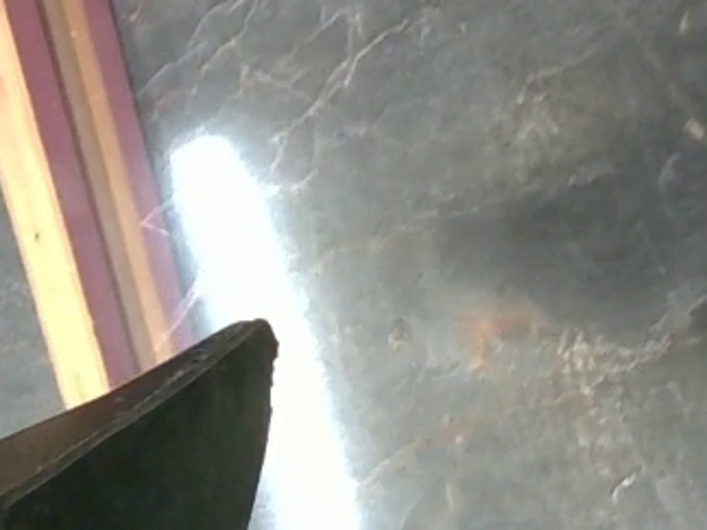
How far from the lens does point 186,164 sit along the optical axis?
0.677 feet

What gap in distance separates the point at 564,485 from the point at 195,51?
112mm

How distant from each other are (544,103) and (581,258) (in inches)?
1.09

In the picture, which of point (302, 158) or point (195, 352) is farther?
point (302, 158)

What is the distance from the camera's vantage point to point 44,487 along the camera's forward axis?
0.089m

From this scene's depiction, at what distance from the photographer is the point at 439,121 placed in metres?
0.170

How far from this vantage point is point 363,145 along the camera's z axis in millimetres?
180

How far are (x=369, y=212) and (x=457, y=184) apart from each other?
0.021m

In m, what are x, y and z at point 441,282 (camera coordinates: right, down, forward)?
(0.017, 0.003, 0.179)

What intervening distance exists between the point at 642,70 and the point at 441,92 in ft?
0.123

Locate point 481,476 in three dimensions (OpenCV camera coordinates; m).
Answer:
(0.026, 0.042, 0.186)

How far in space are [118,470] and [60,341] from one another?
11.4 centimetres

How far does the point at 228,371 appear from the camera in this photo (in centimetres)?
13.1

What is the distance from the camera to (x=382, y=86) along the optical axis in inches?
6.86

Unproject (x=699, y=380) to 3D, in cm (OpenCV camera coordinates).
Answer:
(5.9, 2.0, 15.5)

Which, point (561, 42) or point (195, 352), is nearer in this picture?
point (195, 352)

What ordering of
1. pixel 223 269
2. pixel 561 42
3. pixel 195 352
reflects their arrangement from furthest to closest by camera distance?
pixel 223 269, pixel 561 42, pixel 195 352

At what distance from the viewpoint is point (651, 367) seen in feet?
0.522

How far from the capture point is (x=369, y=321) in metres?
0.191

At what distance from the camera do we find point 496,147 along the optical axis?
0.165m

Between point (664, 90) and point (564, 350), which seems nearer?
point (664, 90)

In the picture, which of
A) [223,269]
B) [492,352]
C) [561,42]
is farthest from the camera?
[223,269]

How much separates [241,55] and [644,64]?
0.268 ft
